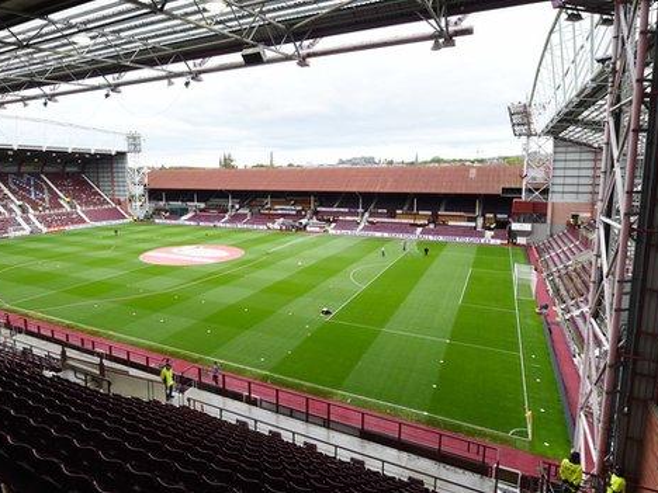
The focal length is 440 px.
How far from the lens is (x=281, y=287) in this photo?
26.7m

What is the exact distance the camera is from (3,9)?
10445 mm

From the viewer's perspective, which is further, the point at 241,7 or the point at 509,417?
the point at 509,417

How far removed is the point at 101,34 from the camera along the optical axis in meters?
13.2

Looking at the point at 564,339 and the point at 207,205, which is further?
the point at 207,205

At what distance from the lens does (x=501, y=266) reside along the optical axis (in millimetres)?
32710

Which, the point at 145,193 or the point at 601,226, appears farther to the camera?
the point at 145,193

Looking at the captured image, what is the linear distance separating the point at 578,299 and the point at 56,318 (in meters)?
24.6

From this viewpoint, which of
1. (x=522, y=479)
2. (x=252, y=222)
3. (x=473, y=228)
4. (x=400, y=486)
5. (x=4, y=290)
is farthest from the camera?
(x=252, y=222)

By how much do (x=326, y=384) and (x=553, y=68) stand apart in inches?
854

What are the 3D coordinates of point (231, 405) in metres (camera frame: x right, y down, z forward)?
(-2.84, 4.66, 13.17)

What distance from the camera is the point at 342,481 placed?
7.15m

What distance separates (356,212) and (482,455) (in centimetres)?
4441

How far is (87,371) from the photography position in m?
13.7

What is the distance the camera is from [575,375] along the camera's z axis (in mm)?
15707

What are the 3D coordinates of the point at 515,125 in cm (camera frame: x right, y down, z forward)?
(1709, -1107, 3976)

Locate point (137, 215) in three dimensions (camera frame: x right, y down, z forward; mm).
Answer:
(-26324, -4260, 62585)

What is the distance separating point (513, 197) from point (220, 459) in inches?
1744

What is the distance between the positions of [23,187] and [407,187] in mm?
46603

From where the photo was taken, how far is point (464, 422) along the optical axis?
42.4 ft

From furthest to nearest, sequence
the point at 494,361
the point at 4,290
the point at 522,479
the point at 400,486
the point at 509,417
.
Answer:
the point at 4,290
the point at 494,361
the point at 509,417
the point at 522,479
the point at 400,486

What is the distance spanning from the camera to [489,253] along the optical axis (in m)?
37.7

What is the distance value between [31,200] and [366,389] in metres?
55.0
